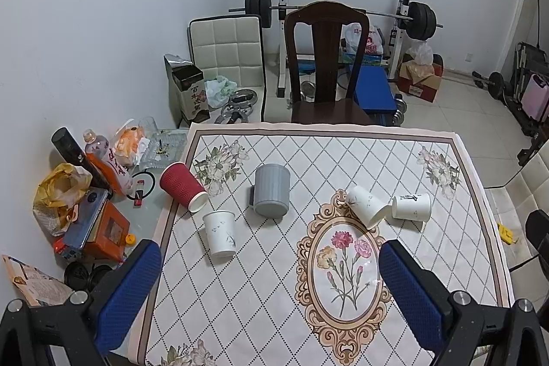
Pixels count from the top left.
Looking at a transparency of this image from its reverse side, is the barbell rack at [409, 14] to the right or left?
left

Is the red ribbed paper cup at [182, 185] closest to the left or right edge of the photo?
left

